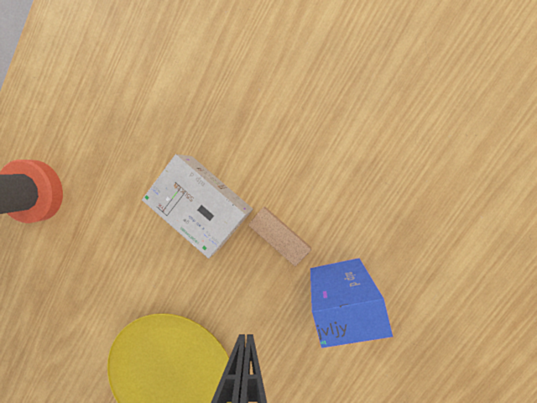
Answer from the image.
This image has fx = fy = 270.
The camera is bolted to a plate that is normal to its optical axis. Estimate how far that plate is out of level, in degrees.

10

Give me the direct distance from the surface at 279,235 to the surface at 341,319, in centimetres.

13

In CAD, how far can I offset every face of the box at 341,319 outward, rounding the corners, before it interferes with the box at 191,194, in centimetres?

11

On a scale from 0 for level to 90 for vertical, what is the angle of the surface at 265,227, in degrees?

0

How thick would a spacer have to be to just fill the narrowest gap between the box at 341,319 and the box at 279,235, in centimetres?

2

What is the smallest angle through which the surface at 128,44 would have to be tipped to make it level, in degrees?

0

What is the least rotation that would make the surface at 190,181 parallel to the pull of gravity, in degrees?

90

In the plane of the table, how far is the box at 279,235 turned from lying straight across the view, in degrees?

41

